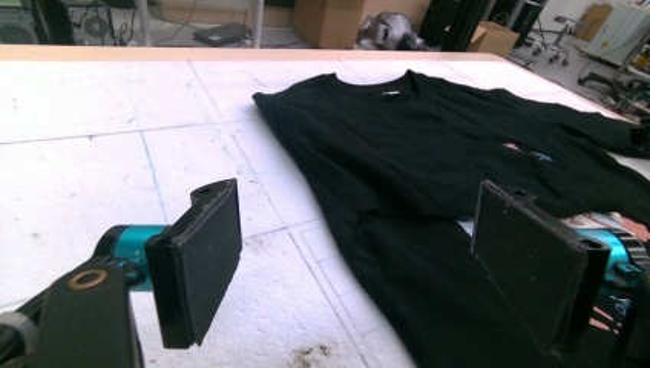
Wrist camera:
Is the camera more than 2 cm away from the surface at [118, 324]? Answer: Yes
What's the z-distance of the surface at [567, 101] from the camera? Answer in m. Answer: Around 0.537 m
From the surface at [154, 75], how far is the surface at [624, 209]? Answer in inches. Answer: Around 18.3 in
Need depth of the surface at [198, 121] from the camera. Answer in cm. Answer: Around 28.0 cm
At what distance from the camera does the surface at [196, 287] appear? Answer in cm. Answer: Around 7.1 cm
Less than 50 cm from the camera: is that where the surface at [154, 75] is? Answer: Yes
